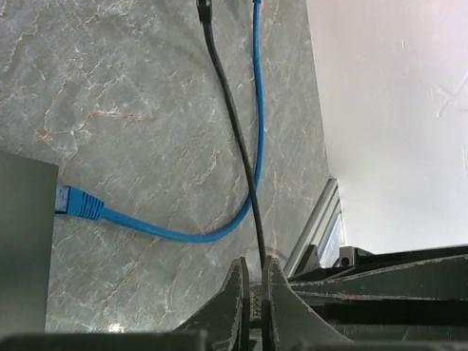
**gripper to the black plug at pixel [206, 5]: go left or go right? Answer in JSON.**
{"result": "left"}

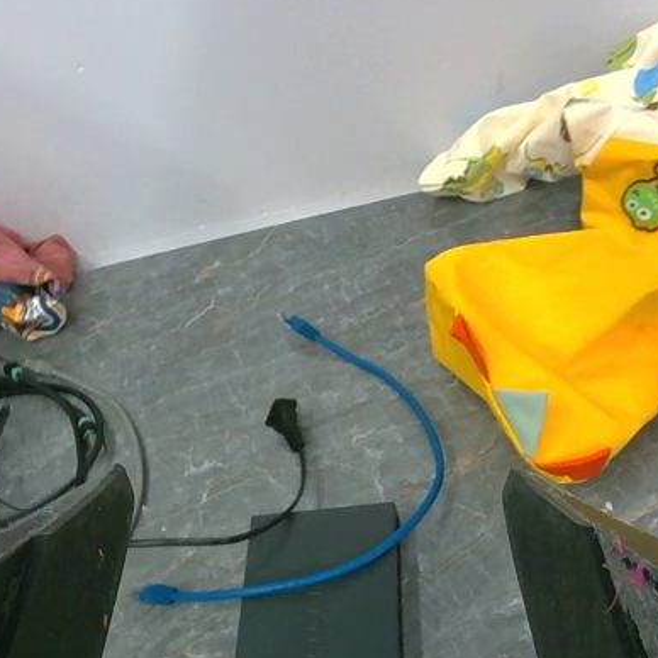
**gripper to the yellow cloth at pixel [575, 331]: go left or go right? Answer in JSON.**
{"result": "right"}

